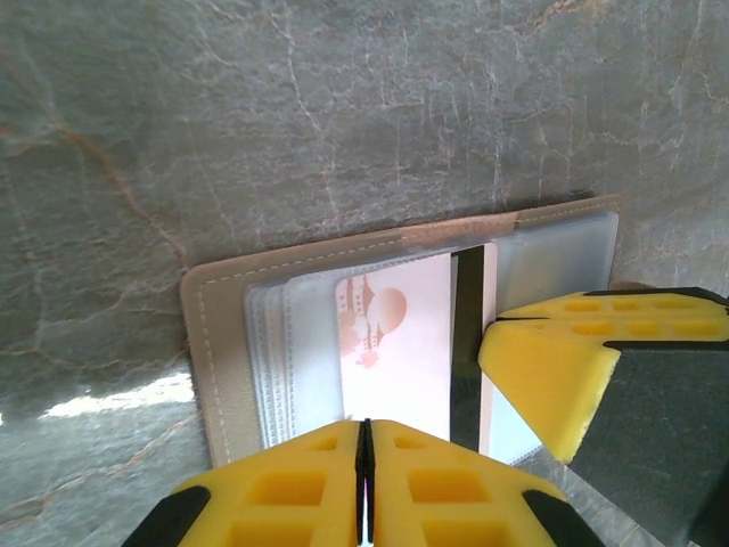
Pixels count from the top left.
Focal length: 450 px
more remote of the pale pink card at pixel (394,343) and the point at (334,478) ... pale pink card at pixel (394,343)
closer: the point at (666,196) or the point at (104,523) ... point at (104,523)
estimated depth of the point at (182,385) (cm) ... 10.6
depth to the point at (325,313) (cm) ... 11.7
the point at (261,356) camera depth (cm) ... 11.3
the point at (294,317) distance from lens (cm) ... 11.3
